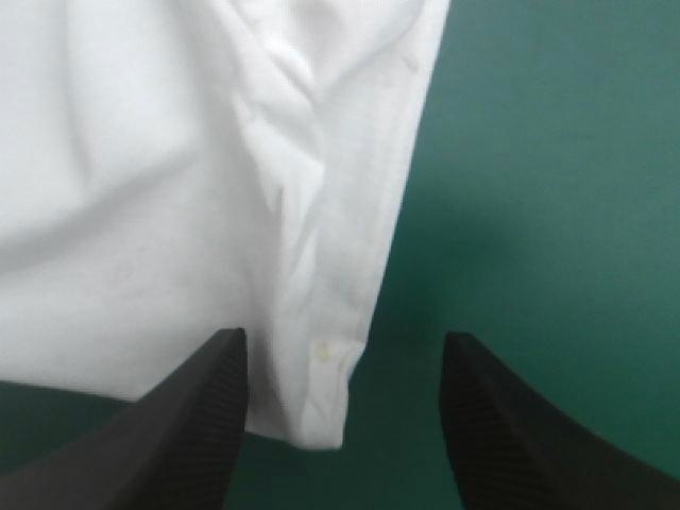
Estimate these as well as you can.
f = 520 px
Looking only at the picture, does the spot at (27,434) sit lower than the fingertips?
Yes.
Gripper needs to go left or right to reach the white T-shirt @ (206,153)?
Confirmed: left.
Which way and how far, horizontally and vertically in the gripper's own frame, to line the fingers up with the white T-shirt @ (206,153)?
The gripper should go 3.3 centimeters to the left and 4.6 centimeters up.
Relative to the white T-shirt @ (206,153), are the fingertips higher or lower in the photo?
In the photo, the fingertips appear lower than the white T-shirt @ (206,153).
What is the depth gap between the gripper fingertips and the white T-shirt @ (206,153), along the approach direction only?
About 2.0 centimeters, forward only.
